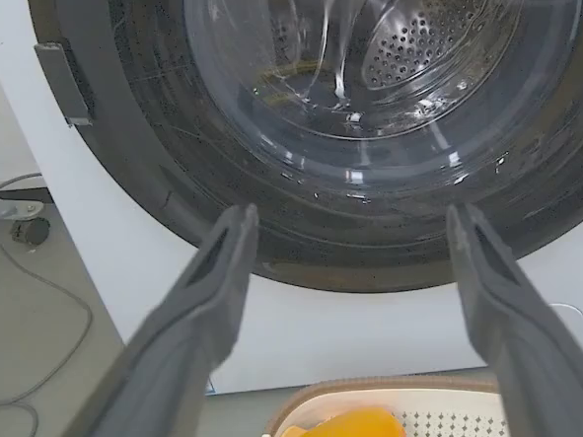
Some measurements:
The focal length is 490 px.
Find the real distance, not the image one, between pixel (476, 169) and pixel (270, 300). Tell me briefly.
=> They're about 0.257 m apart.
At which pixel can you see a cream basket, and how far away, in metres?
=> (466, 428), 0.492 m
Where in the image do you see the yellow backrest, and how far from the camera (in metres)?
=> I can't tell, because I don't see any yellow backrest.
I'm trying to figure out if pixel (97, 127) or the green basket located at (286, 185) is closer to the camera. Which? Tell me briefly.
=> The camera can't see the green basket from here.
